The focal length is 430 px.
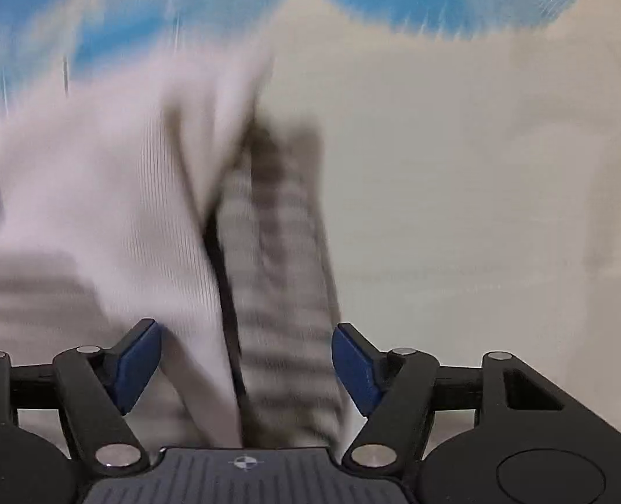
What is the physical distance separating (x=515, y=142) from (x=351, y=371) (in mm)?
195

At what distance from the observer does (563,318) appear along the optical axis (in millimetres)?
189

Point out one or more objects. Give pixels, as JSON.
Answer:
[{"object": "striped sleeve", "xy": [279, 258]}]

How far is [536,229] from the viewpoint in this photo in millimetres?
212

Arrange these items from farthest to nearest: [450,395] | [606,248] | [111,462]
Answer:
[606,248] → [450,395] → [111,462]

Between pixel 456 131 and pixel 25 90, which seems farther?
pixel 25 90

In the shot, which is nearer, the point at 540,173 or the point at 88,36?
the point at 540,173

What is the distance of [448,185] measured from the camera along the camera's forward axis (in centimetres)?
23.3

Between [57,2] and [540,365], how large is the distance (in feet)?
2.320

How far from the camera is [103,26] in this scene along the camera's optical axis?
40.8cm

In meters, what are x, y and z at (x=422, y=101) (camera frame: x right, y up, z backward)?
(0.075, 0.095, -0.263)

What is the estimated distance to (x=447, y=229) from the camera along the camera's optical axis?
0.223 metres

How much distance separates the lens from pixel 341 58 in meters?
0.295

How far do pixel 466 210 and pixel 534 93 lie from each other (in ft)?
0.356

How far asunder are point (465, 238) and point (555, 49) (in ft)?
0.598

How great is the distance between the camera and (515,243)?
0.693 ft

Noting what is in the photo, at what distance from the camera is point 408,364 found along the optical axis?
9.3 centimetres

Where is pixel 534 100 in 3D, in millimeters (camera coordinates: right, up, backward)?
(151, 96, -247)
